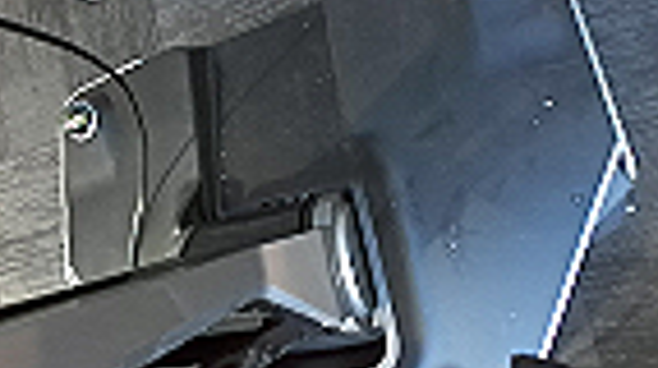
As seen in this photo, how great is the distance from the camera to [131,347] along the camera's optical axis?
15.0 cm

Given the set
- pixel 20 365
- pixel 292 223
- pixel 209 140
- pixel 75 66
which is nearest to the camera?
pixel 20 365

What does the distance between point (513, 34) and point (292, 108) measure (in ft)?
0.780

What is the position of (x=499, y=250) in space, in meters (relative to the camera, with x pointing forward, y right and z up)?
(0.354, 0.149, -0.058)

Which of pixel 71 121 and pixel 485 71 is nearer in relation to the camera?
pixel 485 71

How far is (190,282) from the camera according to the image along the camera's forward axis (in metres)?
0.189

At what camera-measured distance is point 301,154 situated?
0.453m

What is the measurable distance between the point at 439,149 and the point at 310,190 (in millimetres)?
144

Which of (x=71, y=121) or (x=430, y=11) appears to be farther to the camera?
(x=71, y=121)

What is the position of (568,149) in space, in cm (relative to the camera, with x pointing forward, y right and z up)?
(34.4, 20.3, 2.9)

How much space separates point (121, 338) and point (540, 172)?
0.335 meters

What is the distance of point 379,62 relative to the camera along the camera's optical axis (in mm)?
413

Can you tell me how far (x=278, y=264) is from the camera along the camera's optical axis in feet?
0.849

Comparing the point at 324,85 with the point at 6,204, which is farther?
the point at 6,204

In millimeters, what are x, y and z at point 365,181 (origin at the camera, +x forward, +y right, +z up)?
(401, 37, 2)

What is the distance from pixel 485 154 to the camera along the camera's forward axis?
0.366 metres

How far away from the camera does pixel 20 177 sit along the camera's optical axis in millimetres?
722

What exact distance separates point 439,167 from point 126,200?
379mm

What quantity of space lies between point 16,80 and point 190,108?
1.560 ft

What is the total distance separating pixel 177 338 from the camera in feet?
0.569

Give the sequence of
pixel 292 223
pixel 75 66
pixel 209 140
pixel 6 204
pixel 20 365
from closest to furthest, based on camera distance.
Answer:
pixel 20 365 < pixel 292 223 < pixel 209 140 < pixel 75 66 < pixel 6 204

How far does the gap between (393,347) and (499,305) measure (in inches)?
3.90

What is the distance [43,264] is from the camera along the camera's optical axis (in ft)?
2.441
